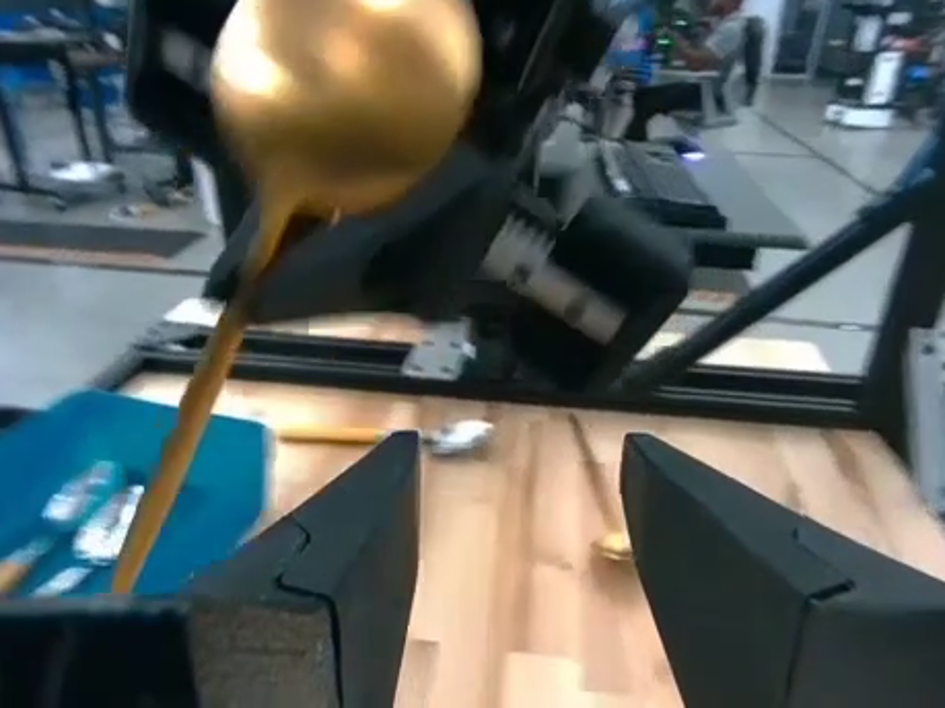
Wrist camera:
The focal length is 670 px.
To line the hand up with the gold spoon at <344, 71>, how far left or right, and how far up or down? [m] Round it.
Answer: 0.03 left; 0.06 up
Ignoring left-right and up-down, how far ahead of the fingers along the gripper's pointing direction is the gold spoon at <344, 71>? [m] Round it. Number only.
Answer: 0.04
